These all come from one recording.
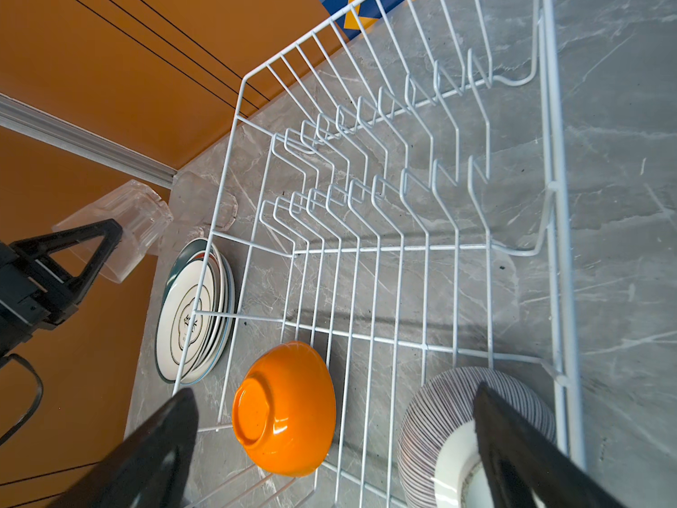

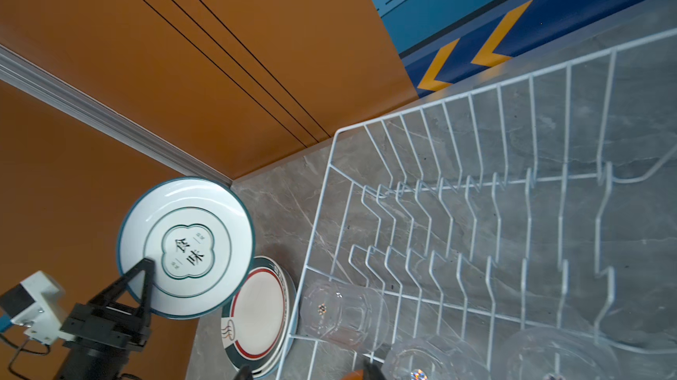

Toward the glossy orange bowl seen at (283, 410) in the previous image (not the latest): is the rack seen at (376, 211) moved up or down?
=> down
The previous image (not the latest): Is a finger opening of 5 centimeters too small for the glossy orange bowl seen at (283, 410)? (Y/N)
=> Y.
